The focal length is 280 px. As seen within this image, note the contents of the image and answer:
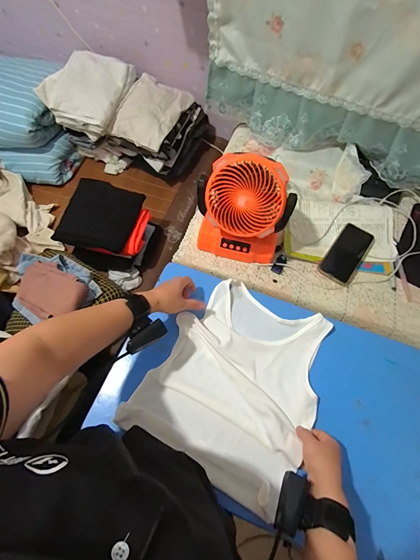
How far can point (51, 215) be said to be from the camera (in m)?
1.17

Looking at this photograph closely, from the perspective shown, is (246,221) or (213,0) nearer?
(246,221)

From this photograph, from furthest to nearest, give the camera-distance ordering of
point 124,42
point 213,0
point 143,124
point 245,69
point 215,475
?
point 124,42 → point 143,124 → point 245,69 → point 213,0 → point 215,475

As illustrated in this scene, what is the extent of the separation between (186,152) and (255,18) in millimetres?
597

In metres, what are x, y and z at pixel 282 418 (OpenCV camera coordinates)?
(0.133, 0.255, 0.510)

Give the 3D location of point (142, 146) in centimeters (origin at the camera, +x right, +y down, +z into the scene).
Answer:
(-25.3, -50.3, 104.5)

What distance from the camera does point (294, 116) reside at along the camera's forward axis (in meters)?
0.75

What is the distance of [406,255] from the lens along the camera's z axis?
685 mm

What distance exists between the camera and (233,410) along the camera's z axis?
519mm

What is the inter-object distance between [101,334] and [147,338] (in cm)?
8.6

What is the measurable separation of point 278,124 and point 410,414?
75.3 cm

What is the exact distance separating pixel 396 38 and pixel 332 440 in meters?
0.78

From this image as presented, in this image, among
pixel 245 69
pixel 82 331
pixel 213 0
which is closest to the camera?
pixel 82 331

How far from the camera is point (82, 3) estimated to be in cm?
105.5

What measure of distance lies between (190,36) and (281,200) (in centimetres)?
90.2

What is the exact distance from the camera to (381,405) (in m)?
0.55

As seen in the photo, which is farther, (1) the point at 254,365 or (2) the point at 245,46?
(2) the point at 245,46

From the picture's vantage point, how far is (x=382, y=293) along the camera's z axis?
66.2 centimetres

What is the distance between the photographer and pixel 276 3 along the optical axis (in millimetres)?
599

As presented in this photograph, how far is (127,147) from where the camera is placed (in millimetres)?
1105

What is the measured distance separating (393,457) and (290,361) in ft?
0.79

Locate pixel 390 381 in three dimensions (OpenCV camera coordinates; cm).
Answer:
(36.7, 20.7, 56.4)

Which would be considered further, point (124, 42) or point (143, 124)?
point (124, 42)
